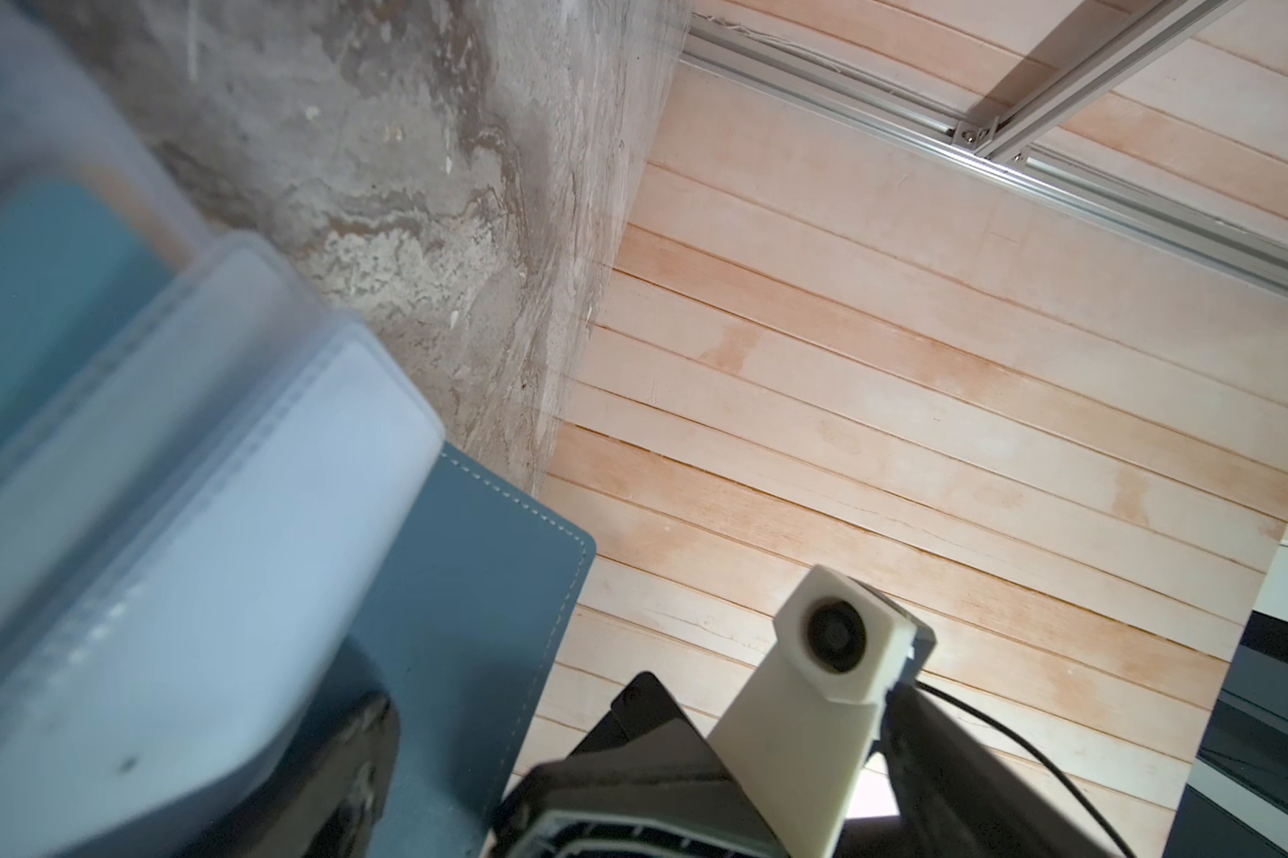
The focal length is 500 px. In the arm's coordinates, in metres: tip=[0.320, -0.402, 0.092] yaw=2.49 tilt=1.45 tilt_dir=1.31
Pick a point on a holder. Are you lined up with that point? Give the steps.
Holder: pixel (477, 610)
Where the gripper would land if it went straight down: (356, 630)
Error right in the image ≈ 0.000 m
Error up in the image ≈ -0.021 m (measured in the arm's xy plane; from this camera angle, the point appears above the landing spot)
Image right, in the arm's axes = (cos(yaw), sin(yaw)) = (cos(2.49), sin(2.49)) = (-0.795, 0.606)
Image up, in the arm's axes = (-sin(yaw), cos(yaw)) = (-0.606, -0.795)
Move = error right * image right + error up * image up = 0.000 * (-0.795, 0.606) + (-0.021) * (-0.606, -0.795) = (0.013, 0.017) m
Goal = tip + move = (0.320, -0.402) + (0.013, 0.017) = (0.333, -0.385) m
Distance to move = sqrt(0.013^2 + 0.017^2) = 0.021 m
Lined up (within 0.02 m)? 0.021 >= 0.02, so no
